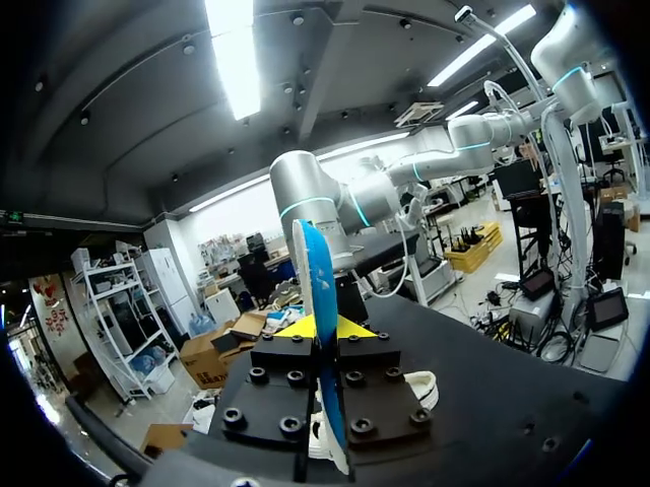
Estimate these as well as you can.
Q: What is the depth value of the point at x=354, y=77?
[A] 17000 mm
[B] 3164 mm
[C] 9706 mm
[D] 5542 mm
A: [B]
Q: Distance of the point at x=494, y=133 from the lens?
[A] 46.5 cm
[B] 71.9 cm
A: [A]
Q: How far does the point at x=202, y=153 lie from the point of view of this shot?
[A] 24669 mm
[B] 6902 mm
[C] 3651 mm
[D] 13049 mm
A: [C]
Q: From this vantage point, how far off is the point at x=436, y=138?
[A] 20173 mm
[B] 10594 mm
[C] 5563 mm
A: [C]
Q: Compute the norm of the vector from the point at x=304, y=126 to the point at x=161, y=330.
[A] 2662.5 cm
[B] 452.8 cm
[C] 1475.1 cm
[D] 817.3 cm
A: [B]
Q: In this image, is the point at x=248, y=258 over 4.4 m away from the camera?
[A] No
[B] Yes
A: [A]
